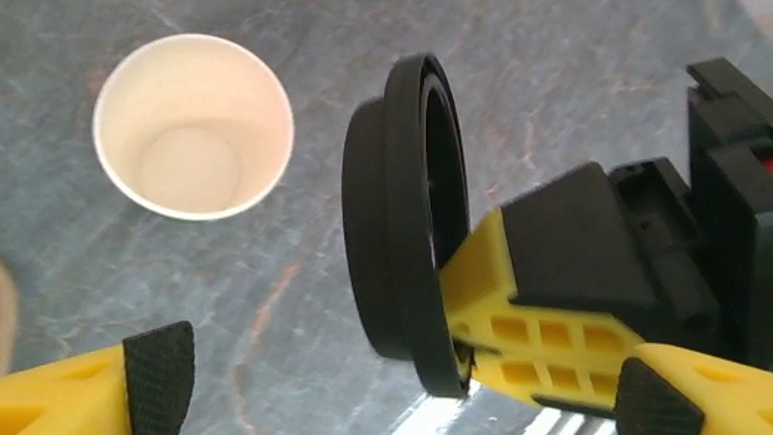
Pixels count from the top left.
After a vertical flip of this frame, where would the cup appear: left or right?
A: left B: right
A
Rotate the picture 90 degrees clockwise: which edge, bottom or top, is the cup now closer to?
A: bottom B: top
B
